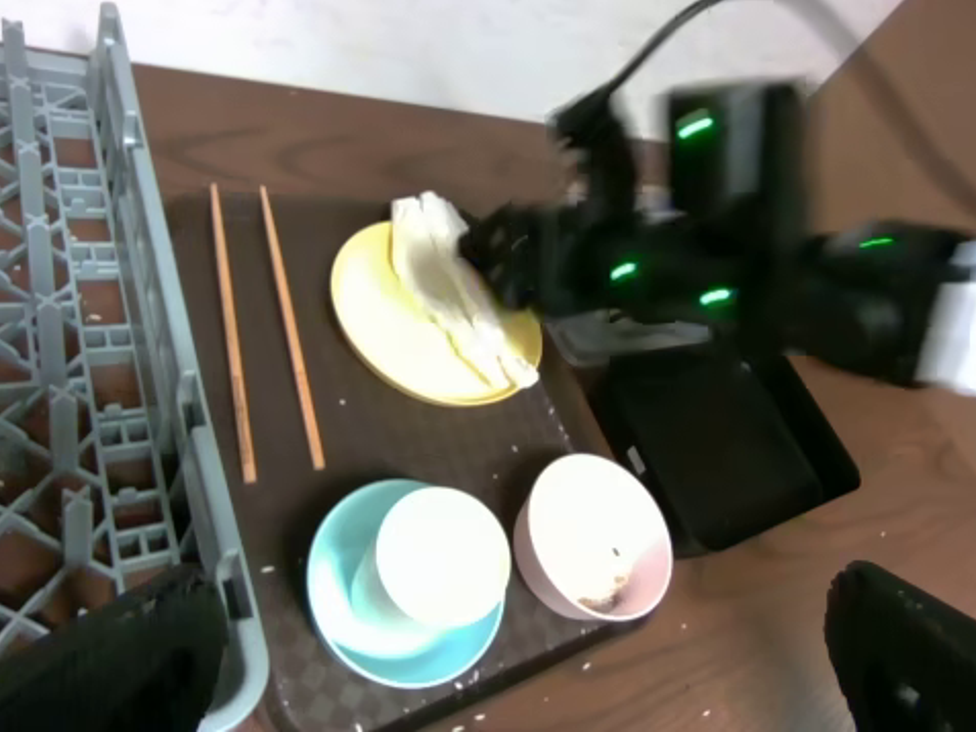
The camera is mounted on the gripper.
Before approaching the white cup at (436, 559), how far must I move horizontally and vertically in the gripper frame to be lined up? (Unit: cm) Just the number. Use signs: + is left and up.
[4.2, -17.6]
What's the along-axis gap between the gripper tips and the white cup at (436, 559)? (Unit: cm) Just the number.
20.1
